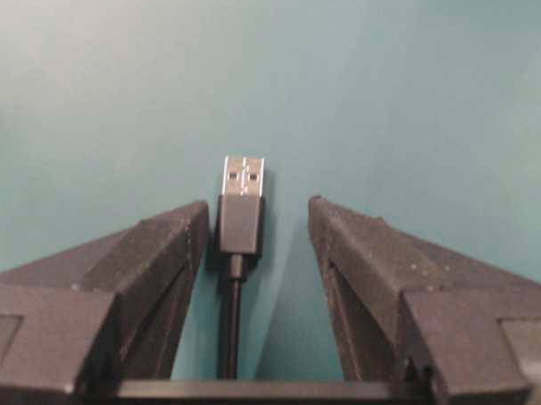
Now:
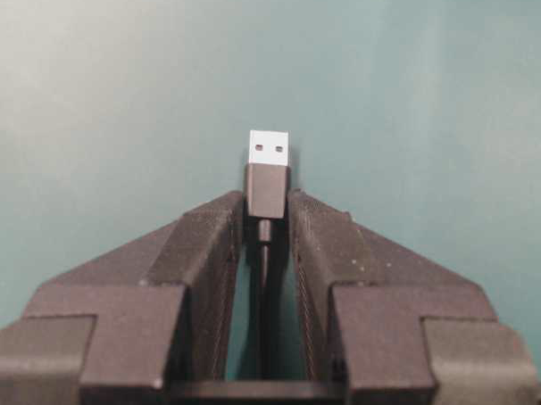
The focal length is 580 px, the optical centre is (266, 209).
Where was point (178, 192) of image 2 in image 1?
hidden
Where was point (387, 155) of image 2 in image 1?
hidden
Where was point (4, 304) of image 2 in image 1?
out of view
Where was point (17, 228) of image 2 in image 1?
out of view
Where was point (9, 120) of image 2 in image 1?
out of view
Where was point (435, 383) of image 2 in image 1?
on the gripper
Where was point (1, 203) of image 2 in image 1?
out of view
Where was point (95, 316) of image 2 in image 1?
on the gripper
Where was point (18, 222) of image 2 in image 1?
out of view
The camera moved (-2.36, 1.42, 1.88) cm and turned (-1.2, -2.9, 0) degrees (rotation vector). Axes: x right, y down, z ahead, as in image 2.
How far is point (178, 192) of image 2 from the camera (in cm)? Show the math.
Same point in image 1: hidden, so can't triangulate
Estimated depth ≈ 14.5 cm
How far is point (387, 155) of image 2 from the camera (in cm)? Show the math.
Same point in image 1: hidden, so can't triangulate
Estimated depth ≈ 15.1 cm
